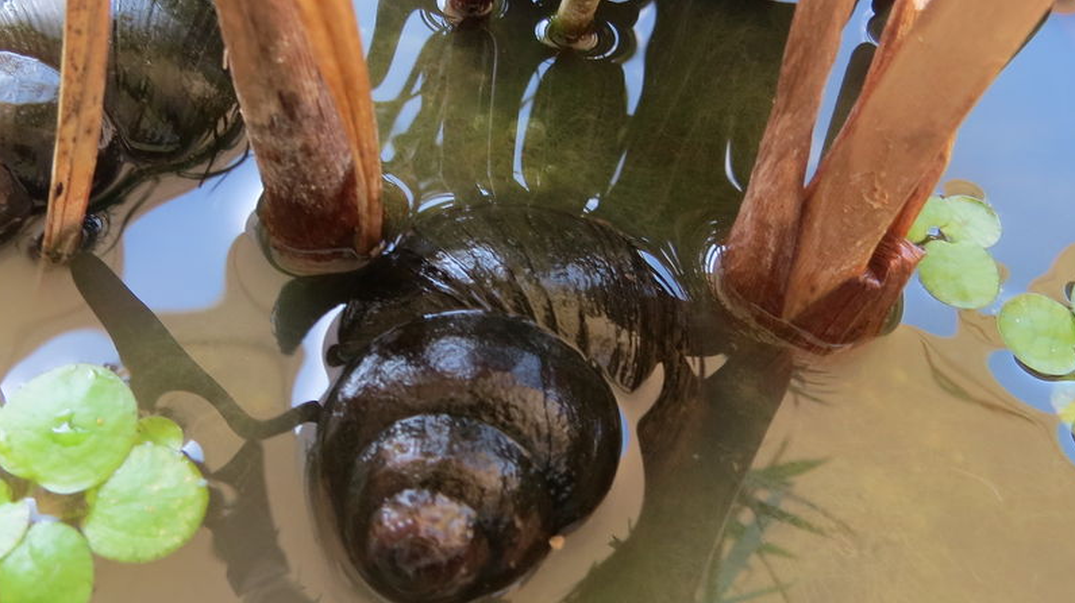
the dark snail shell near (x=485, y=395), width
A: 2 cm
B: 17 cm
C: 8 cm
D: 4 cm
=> D
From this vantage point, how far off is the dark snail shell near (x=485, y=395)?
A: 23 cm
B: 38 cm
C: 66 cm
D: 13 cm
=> D
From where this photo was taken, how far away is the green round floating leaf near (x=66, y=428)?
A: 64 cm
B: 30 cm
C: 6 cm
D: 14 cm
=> D
